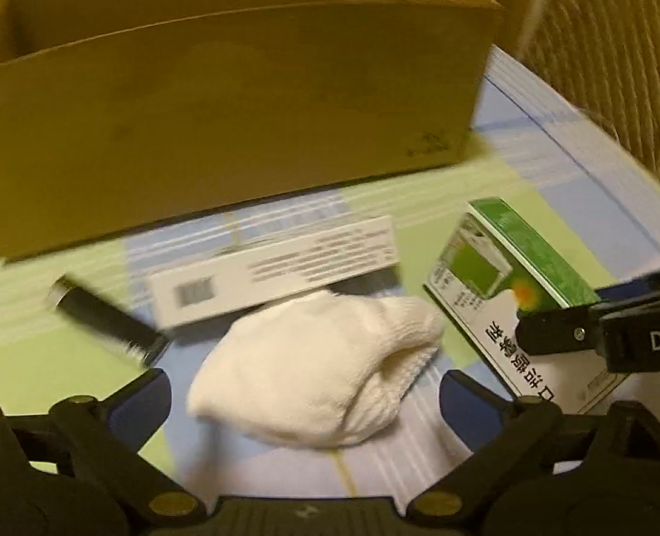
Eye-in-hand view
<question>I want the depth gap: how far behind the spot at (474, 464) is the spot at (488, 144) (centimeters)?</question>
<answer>approximately 28.1 centimetres</answer>
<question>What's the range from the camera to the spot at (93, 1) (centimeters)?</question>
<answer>approximately 30.3 centimetres</answer>
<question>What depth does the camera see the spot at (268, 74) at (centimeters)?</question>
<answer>approximately 21.2 centimetres</answer>
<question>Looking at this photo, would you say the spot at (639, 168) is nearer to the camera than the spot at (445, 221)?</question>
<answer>no</answer>
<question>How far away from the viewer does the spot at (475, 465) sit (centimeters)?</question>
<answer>approximately 7.2 centimetres</answer>
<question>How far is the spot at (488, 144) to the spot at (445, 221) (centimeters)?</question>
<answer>approximately 11.0 centimetres</answer>
